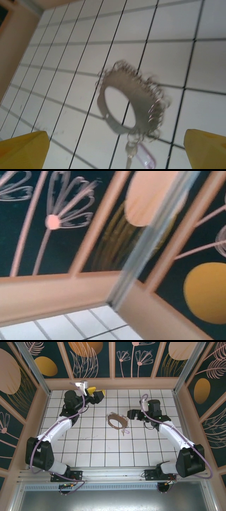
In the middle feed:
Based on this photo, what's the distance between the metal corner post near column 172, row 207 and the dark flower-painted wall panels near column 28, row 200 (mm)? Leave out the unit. 472
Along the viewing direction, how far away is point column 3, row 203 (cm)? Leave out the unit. 43.2
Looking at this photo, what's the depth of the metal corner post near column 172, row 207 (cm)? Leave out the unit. 79.8
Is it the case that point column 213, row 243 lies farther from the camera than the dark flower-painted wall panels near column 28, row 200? Yes.
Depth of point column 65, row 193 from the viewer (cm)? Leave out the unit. 51.6
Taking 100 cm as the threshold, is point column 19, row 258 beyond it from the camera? No.
